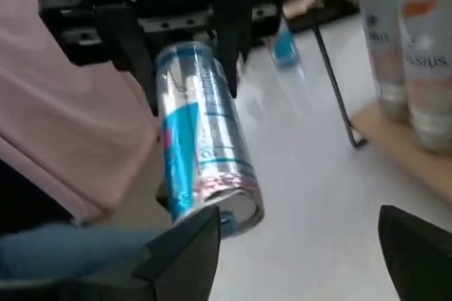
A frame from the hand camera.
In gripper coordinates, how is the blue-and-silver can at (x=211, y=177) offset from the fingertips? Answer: Looks like 3.7 cm to the left, 0.5 cm up and 3.0 cm forward.
